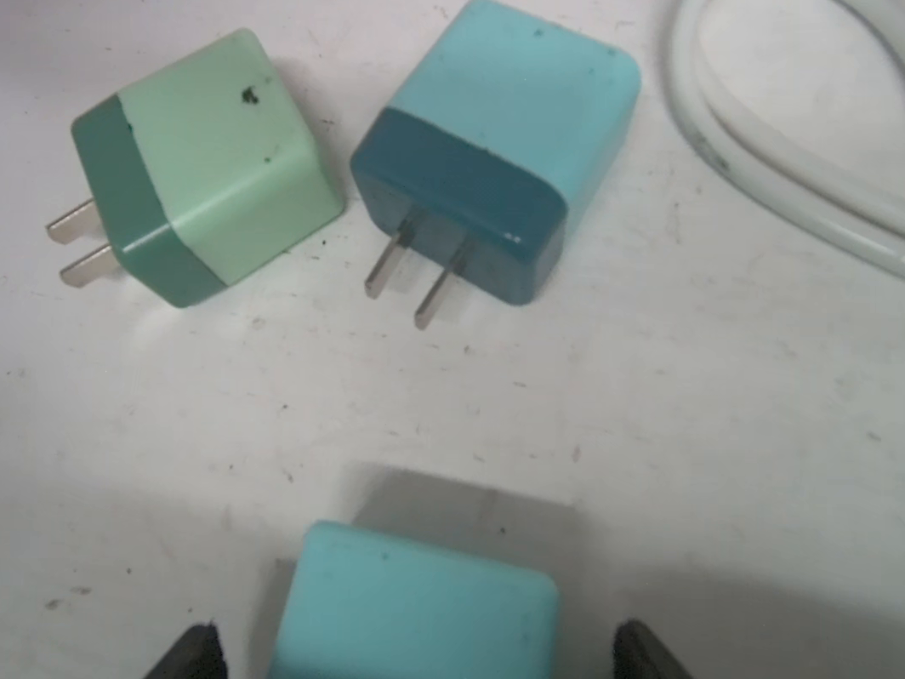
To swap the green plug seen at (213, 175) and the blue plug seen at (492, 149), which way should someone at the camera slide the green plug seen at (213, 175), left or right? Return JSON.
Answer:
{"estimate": "right"}
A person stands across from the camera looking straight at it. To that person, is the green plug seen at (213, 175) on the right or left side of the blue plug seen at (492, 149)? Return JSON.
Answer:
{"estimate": "right"}
